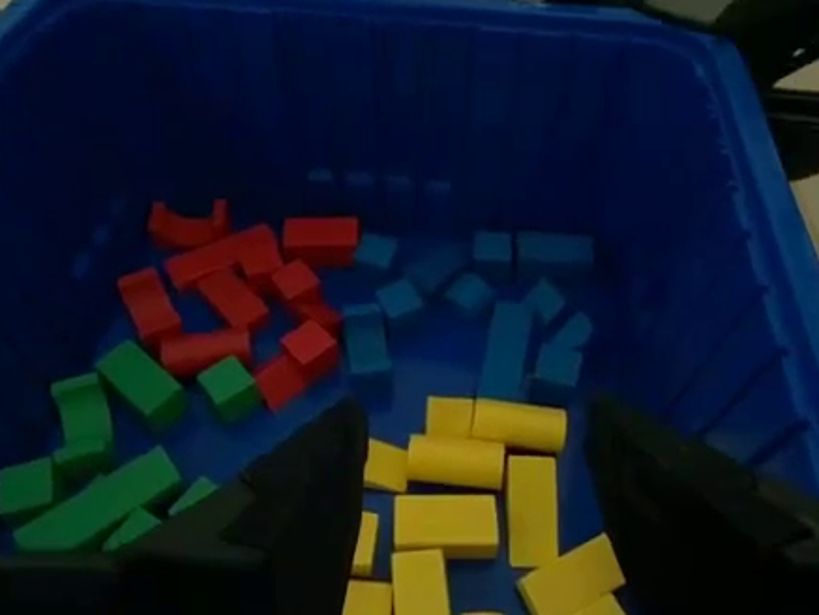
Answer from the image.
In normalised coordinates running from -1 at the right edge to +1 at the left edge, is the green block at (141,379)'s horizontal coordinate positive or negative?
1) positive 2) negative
1) positive

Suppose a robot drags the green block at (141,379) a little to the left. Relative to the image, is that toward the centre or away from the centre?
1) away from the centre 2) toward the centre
1) away from the centre

